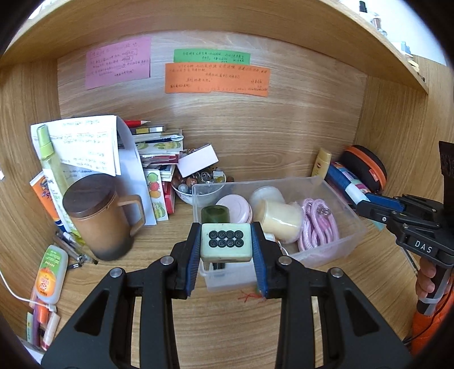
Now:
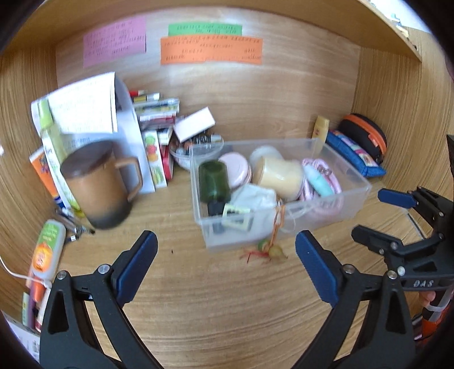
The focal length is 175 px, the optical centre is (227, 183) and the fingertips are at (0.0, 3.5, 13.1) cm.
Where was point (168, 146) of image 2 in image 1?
[170, 182]
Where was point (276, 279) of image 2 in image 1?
[270, 317]
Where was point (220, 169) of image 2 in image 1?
[222, 212]
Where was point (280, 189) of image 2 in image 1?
[279, 233]
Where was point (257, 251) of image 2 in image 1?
[254, 294]
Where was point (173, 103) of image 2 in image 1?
[177, 139]
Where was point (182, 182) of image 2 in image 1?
[183, 216]
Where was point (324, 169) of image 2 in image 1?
[324, 209]
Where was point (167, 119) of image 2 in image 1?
[170, 157]
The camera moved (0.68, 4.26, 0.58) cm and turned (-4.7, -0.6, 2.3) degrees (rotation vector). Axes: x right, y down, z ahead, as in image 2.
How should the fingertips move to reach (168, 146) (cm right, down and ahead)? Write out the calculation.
Same point in image 1: (170, 182)
Lens distortion: too large to triangulate
Estimated depth ≈ 30.2 cm
Right of the camera ≈ -10.8 cm
Down from the camera ≈ -6.9 cm
Offset = (right, down, depth) - fingertips = (-10.8, -6.9, 30.2) - (0.0, 3.5, 13.1) = (-10.8, -10.4, 17.1) cm
Would closing now pinch that exact spot? no
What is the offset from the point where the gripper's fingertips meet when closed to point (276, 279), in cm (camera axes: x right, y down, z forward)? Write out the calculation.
Same point in image 1: (270, 317)
Lens distortion: too large to triangulate
Estimated depth ≈ 18.2 cm
Right of the camera ≈ 5.9 cm
Down from the camera ≈ 11.5 cm
Offset = (right, down, depth) - fingertips = (5.9, 11.5, 18.2) - (0.0, 3.5, 13.1) = (5.9, 8.0, 5.1) cm
Would closing now pinch that exact spot? no
